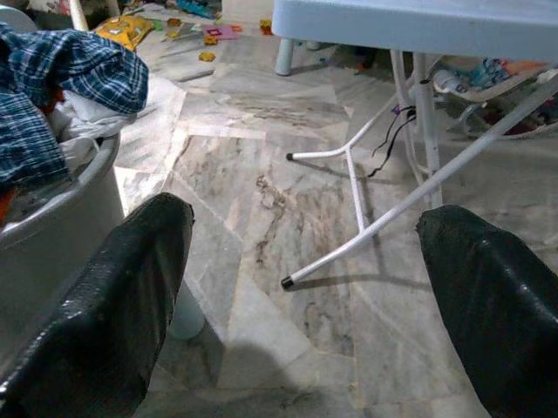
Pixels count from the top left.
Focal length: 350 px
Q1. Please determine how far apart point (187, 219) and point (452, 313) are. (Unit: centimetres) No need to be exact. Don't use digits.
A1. Seven centimetres.

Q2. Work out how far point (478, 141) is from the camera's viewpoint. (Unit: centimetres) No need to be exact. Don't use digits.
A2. Seventy-six centimetres.

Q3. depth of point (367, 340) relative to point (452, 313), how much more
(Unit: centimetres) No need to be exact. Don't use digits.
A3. Eighty-four centimetres.

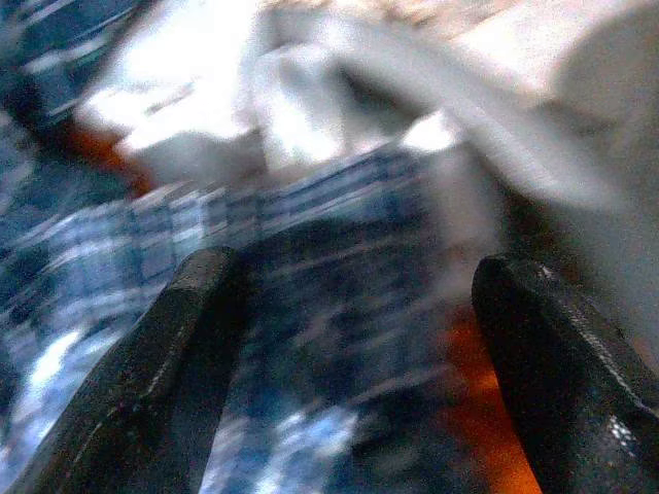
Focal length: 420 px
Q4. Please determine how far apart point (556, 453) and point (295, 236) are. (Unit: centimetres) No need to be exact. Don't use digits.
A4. Seven centimetres.

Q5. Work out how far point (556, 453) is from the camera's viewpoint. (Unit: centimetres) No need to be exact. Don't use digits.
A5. Seven centimetres.

